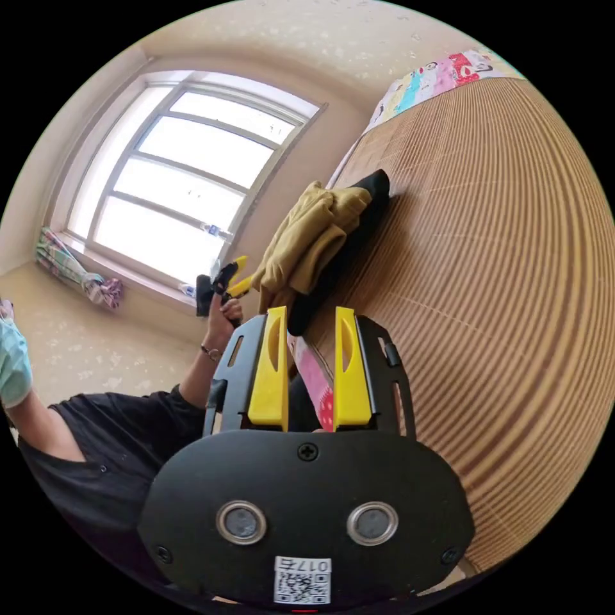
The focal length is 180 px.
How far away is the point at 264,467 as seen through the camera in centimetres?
4.0

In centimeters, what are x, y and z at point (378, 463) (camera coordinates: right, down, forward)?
(2.1, 4.4, 4.0)

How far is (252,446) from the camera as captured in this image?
4.5cm

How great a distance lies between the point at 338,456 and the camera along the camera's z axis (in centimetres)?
4.3

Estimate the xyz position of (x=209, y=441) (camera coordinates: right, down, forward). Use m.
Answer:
(-0.032, 0.041, 0.045)

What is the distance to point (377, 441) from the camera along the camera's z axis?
45mm

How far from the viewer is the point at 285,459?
4.2 cm

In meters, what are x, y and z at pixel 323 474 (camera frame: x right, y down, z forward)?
(0.005, 0.045, 0.039)

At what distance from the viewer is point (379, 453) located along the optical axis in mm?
42

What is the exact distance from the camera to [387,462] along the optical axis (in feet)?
0.130

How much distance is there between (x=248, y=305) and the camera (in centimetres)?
148.2

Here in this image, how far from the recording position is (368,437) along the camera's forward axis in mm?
47
